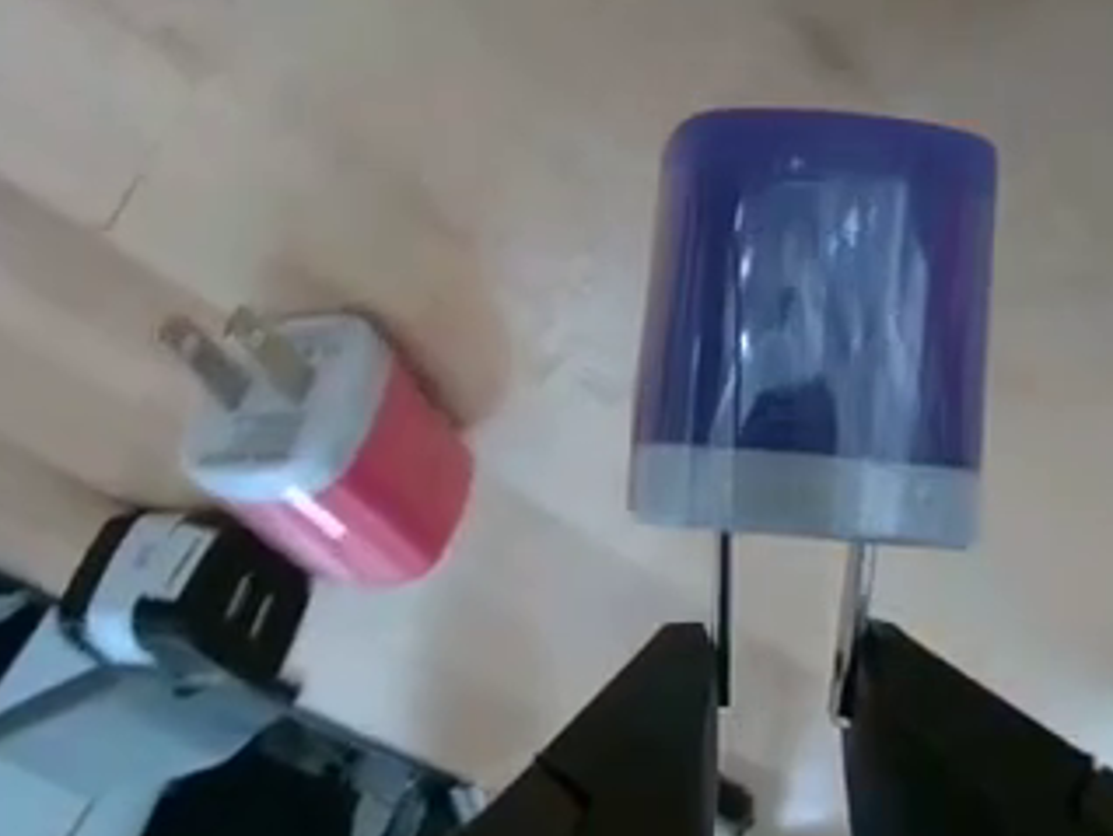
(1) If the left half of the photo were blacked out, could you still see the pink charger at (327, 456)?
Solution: no
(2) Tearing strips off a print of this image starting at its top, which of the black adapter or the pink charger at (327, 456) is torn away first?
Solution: the pink charger
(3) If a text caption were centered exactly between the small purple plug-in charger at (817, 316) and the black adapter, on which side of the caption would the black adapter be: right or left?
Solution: left
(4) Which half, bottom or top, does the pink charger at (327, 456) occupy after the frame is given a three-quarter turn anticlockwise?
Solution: top
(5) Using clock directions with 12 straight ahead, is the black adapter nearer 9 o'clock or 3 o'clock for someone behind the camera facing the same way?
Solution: 9 o'clock
